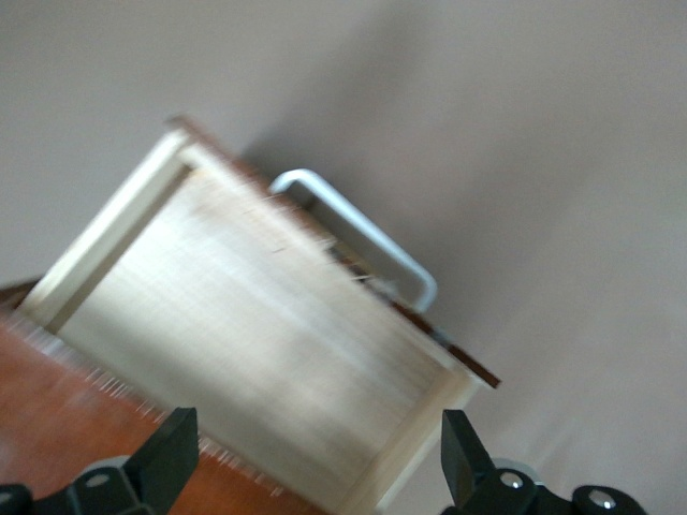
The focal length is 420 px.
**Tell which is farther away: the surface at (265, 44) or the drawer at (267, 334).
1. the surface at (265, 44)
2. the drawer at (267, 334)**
1.

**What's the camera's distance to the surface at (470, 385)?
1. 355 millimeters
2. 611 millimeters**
1.

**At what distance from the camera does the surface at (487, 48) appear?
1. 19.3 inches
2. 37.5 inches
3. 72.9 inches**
1.

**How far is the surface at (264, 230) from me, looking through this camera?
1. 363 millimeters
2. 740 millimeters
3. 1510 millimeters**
1.

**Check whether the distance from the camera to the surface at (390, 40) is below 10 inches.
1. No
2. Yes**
1.

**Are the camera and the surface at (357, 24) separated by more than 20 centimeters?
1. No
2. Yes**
2.

